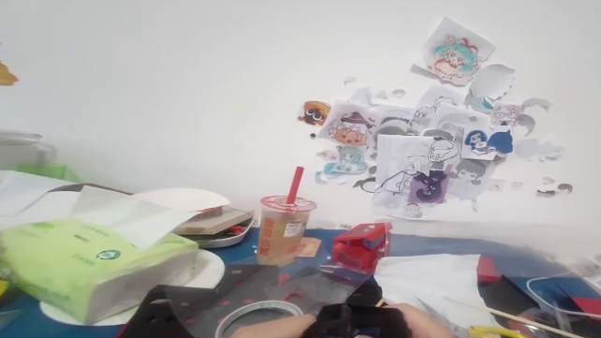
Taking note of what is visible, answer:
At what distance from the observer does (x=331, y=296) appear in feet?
1.348

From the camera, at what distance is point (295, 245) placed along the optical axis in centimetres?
52.4

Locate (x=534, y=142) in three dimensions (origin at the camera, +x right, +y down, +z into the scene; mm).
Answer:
(511, -81, 544)

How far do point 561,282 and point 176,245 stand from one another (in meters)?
0.640

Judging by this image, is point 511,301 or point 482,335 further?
point 511,301

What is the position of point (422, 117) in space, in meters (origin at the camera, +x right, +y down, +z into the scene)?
(0.248, -0.144, 0.580)

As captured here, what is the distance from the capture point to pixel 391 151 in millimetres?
612

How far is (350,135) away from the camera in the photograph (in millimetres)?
626

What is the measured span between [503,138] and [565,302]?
41.7 centimetres

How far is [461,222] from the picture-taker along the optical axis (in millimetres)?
634

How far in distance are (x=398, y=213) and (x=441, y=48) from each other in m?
0.474

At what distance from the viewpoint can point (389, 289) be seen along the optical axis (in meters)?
0.420

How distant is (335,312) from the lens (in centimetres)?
23.0

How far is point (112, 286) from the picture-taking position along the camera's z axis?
0.391m

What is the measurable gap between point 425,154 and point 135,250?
19.76 inches

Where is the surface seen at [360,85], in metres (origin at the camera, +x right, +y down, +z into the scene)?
(0.120, -0.225, 0.597)

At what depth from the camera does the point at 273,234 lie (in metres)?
0.508

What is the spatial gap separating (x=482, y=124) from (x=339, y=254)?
17.80 inches

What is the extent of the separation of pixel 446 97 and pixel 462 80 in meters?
0.055
